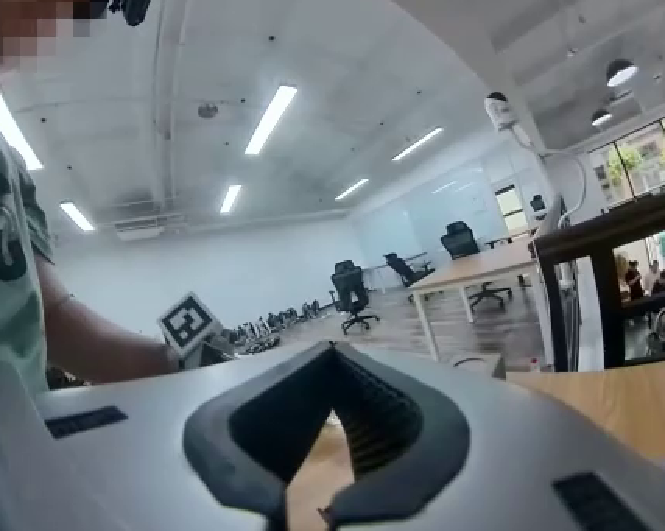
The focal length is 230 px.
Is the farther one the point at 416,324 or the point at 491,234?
the point at 491,234

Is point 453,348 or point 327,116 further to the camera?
point 327,116

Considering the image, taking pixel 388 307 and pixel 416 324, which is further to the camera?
pixel 388 307

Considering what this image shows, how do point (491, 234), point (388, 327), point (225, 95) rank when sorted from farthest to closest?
1. point (491, 234)
2. point (388, 327)
3. point (225, 95)

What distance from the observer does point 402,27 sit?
1983 mm

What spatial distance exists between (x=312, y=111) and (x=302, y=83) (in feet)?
2.262

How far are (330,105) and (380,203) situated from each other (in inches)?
127.37

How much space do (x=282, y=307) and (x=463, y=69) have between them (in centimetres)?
628.1

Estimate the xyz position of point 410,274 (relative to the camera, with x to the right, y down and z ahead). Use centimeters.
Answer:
(140.8, 18.8, 416.8)

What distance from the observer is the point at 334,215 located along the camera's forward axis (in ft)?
22.174

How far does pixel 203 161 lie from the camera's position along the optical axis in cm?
369.3

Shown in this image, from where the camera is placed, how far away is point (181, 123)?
2627mm

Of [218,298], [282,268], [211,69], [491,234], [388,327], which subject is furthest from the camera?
[282,268]

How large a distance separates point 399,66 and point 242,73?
2313 millimetres

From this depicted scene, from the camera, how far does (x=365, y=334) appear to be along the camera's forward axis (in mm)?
3469

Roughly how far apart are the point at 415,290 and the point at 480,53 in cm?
182.7

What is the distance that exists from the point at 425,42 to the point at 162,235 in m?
6.089

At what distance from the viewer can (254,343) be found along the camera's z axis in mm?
4580

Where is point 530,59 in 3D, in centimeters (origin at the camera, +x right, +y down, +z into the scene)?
(355.8, -350.3, 240.9)

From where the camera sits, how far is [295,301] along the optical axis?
19.221 ft

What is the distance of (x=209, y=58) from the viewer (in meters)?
1.798

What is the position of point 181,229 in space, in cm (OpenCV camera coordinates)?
(-327.7, -69.5, 456.7)

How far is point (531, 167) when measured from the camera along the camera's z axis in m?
3.353
